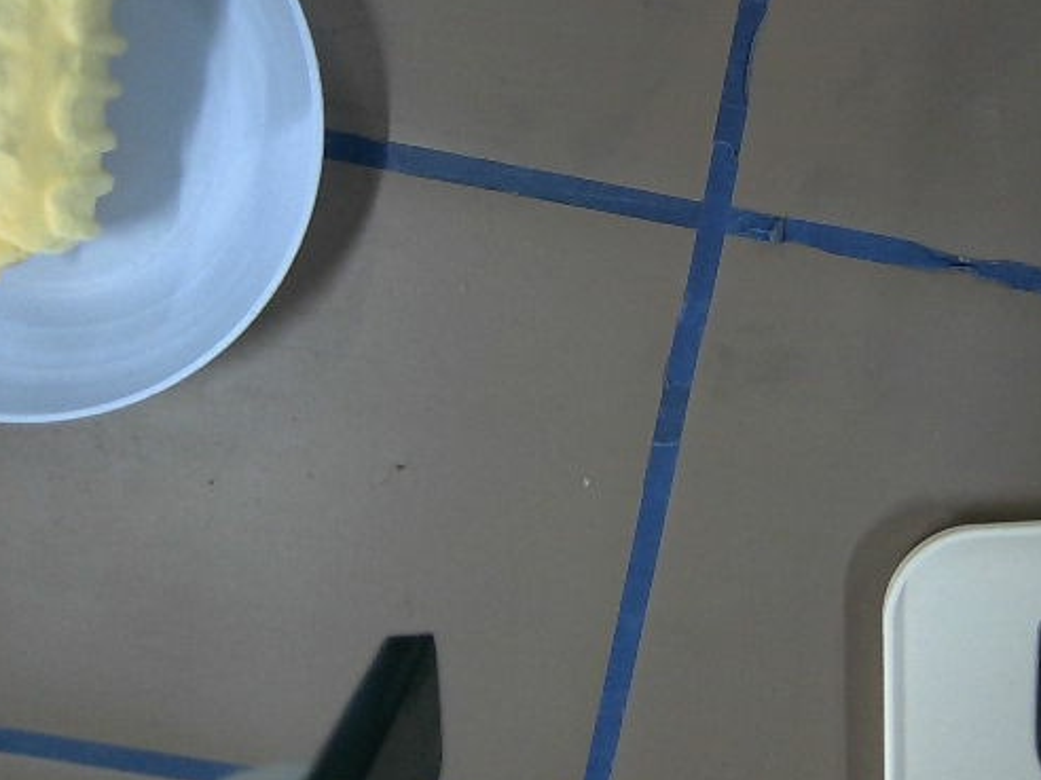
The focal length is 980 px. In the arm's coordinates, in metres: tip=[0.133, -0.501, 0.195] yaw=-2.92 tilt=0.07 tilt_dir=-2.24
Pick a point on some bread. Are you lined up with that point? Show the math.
Bread: pixel (43, 20)
Where the gripper would land: (663, 419)
Gap right in the picture ≈ -0.178 m
Gap up in the picture ≈ 0.133 m
Picture right, in the arm's axes = (cos(yaw), sin(yaw)) = (cos(-2.92), sin(-2.92)) = (-0.976, -0.220)
Picture up, in the arm's axes = (-sin(yaw), cos(yaw)) = (0.220, -0.976)
Move = gap right * picture right + gap up * picture up = -0.178 * (-0.976, -0.220) + 0.133 * (0.220, -0.976) = (0.203, -0.091) m
Goal = tip + move = (0.133, -0.501) + (0.203, -0.091) = (0.336, -0.592) m
Length of the move = sqrt(0.203^2 + (-0.091)^2) = 0.222 m
Lined up (within 0.02 m)? 0.222 >= 0.02, so no
